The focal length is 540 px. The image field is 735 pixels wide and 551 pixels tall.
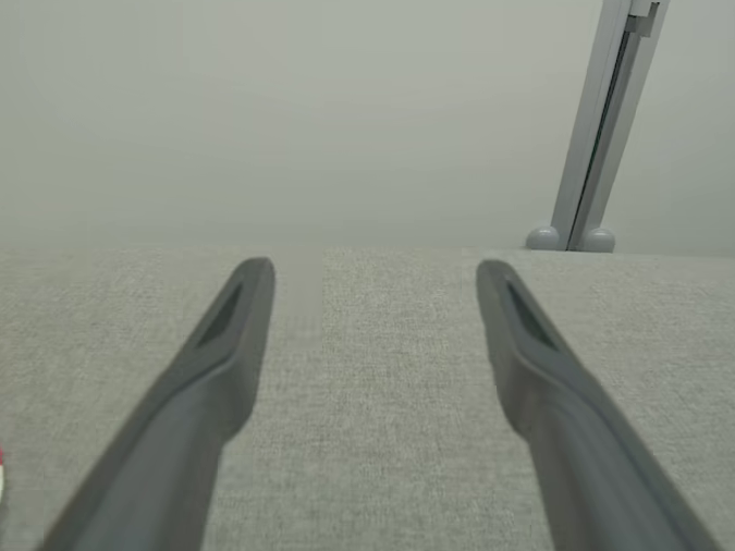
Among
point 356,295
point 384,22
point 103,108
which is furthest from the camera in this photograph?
point 103,108

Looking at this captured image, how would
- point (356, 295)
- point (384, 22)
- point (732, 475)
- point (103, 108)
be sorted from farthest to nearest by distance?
point (103, 108), point (384, 22), point (356, 295), point (732, 475)

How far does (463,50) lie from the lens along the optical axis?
53.6 cm

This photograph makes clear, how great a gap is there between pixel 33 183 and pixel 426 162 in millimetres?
462

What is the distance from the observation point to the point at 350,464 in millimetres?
196

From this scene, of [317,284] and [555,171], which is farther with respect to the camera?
[555,171]

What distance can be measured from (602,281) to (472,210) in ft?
1.062

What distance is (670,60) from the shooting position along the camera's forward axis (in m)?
0.535

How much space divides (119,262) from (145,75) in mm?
320

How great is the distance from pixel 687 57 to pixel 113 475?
65.0cm

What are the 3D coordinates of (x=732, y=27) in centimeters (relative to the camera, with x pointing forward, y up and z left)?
(51.4, 25.8, -38.1)

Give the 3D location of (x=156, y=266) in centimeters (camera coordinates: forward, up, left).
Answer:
(32.3, 0.5, 12.6)

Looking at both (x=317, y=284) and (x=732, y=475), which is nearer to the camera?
(x=732, y=475)

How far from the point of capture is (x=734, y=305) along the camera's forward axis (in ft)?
0.975

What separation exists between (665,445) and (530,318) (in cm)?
15.7

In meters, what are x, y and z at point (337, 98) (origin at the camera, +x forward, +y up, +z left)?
(0.566, 0.191, 0.033)

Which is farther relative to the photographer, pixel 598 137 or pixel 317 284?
pixel 598 137

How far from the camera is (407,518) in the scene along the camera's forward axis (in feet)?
0.583

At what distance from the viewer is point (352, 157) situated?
1.971 ft

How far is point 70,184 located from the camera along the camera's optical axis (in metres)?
0.628

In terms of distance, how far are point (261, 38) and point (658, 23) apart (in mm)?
411

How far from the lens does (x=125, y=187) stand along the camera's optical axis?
2.066 feet

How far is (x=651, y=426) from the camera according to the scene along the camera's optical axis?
21.2cm
